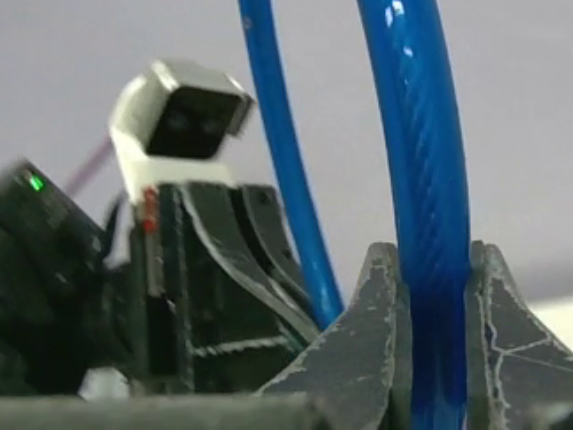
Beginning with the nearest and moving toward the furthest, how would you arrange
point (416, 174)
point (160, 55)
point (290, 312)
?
point (416, 174) → point (290, 312) → point (160, 55)

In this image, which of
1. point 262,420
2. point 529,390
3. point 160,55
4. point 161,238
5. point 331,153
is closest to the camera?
point 262,420

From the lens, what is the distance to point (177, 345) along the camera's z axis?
0.351 meters

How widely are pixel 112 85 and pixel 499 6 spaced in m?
0.362

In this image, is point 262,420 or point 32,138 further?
point 32,138

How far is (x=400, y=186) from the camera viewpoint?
113mm

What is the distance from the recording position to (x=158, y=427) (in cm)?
3.7

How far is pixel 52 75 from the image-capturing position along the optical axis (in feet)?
2.327

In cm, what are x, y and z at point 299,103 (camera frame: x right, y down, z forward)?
(1.5, -10.6, 73.9)

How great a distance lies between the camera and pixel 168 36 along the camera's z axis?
0.697m

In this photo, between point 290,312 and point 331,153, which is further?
point 331,153

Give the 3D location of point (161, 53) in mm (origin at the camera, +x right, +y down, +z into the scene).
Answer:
(-105, -143, 704)

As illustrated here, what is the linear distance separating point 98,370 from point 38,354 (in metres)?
0.030

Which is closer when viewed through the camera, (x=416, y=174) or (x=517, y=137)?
(x=416, y=174)

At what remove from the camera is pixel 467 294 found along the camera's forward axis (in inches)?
4.44

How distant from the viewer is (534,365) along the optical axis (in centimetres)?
8.3

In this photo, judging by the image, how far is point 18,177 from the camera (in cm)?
40.1

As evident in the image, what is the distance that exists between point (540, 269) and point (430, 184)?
806 mm

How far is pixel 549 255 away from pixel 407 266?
792 millimetres

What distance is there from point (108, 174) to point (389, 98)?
2.209ft

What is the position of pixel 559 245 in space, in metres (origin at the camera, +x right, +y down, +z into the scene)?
(0.316, 0.036, 0.849)

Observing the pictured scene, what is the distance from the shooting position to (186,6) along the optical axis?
68.5 cm
